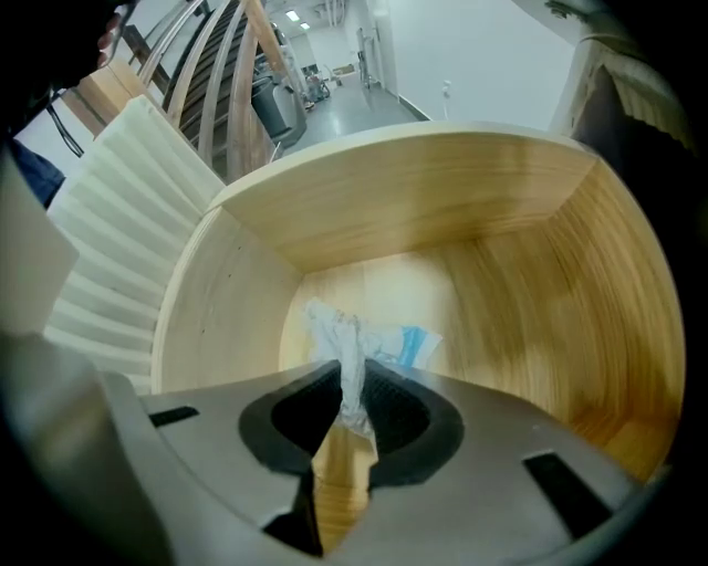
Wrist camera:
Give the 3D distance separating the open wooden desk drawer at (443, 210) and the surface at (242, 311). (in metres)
About 0.154 metres apart.
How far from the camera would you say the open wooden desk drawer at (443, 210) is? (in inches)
I'd estimate 4.1 inches.
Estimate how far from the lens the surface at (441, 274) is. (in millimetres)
Close to 133 millimetres.
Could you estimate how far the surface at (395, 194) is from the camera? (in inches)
Maybe 3.5 inches.
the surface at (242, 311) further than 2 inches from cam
yes
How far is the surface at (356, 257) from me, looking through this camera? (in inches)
Somewhere near 5.8 inches.
